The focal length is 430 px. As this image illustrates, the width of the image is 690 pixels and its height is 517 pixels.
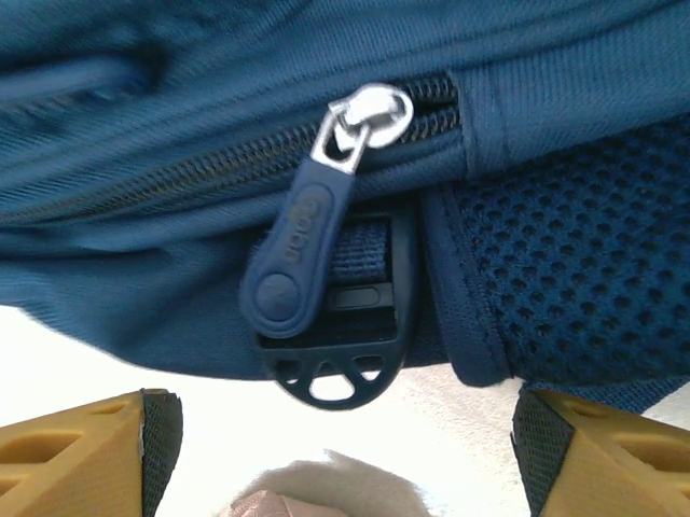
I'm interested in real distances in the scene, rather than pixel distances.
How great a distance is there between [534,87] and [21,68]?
0.09m

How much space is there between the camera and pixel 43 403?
181mm

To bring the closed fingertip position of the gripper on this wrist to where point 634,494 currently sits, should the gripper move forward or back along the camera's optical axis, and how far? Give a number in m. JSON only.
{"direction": "back", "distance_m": 0.037}

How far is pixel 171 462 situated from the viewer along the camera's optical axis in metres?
0.09

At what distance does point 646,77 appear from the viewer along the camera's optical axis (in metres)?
0.07

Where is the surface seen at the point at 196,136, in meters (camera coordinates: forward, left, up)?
(0.073, 0.025, 0.021)

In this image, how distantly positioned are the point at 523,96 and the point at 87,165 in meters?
0.08

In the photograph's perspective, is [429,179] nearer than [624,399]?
Yes

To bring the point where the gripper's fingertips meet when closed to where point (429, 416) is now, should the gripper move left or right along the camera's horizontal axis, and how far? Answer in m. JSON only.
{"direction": "right", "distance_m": 0.027}

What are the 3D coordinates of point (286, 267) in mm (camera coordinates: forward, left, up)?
(71, 9, -2)

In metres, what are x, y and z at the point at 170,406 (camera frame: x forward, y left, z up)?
(0.091, 0.037, -0.032)

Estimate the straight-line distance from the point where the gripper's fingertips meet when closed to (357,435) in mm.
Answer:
55

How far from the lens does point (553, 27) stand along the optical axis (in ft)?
0.21

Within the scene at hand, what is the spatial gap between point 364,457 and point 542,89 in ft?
0.40

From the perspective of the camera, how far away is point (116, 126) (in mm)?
74

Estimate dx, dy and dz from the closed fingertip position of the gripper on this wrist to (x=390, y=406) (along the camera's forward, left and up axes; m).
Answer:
(0.045, -0.015, -0.015)

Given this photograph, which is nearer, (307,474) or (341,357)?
(341,357)

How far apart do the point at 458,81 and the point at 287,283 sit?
0.141 feet

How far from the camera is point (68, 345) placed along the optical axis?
0.581 ft

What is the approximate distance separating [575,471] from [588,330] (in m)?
0.02

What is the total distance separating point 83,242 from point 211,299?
0.03 m

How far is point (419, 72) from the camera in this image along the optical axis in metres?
0.07

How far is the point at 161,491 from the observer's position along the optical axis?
0.09 m

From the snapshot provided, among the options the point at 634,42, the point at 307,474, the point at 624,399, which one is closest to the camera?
the point at 634,42

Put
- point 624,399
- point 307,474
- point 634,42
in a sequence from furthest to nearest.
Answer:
point 307,474, point 624,399, point 634,42

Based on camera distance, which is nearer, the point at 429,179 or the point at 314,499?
the point at 429,179

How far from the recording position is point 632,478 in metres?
0.06
